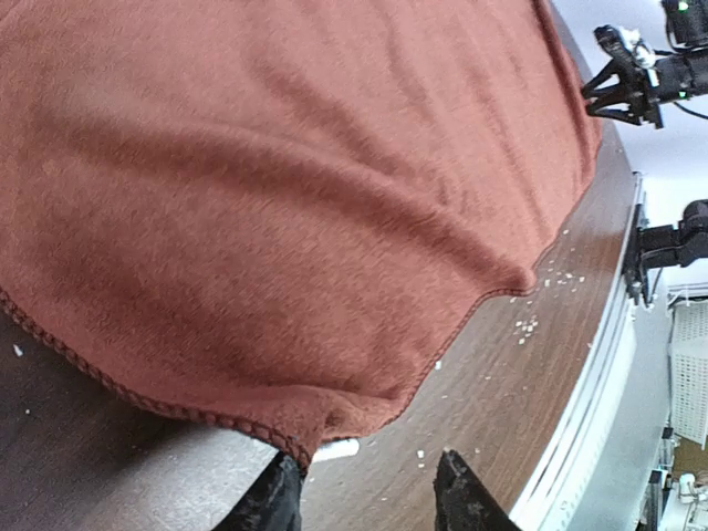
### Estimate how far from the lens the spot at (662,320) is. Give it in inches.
22 in.

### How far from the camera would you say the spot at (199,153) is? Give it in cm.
13 cm.

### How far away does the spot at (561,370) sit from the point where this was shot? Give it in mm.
285 mm.

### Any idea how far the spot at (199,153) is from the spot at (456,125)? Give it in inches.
6 in.

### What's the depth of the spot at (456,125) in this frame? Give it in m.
0.23 m.

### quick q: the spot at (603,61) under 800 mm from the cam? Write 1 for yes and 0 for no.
1

